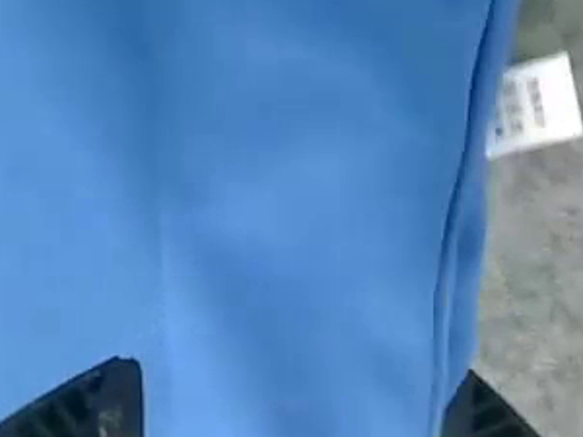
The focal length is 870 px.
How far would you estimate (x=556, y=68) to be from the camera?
156 millimetres

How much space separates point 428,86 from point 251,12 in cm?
3.1

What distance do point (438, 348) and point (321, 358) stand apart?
0.83 inches

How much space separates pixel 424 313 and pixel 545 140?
36 millimetres

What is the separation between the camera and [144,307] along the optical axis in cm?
16.2

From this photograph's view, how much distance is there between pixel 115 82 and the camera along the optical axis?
149 mm

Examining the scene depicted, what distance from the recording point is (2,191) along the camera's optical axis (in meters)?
0.154

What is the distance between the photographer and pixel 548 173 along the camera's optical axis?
0.170 metres

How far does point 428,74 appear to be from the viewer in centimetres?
14.7

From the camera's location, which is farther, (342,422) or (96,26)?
(342,422)

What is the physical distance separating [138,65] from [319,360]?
0.208 ft

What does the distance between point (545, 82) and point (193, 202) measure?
6.5 centimetres

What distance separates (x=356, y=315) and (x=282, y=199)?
2.6 cm

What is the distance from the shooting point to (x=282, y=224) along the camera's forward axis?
156mm

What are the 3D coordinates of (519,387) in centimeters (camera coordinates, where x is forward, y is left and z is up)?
(18.4, -4.6, -3.5)

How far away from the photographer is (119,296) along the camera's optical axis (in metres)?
0.161

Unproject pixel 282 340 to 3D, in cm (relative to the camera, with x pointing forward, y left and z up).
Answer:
(16.3, 0.2, -2.3)

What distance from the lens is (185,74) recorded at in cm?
14.9

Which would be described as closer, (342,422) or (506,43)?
(506,43)

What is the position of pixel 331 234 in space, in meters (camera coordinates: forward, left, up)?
(0.156, -0.007, -0.003)
